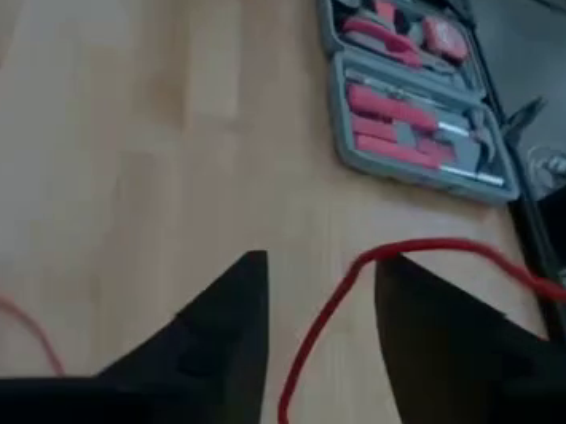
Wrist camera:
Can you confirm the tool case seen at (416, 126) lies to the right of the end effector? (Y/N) Y
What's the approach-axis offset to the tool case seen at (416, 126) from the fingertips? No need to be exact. 15 in
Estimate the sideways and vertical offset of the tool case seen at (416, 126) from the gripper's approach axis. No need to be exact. 5 in right, 3 in down
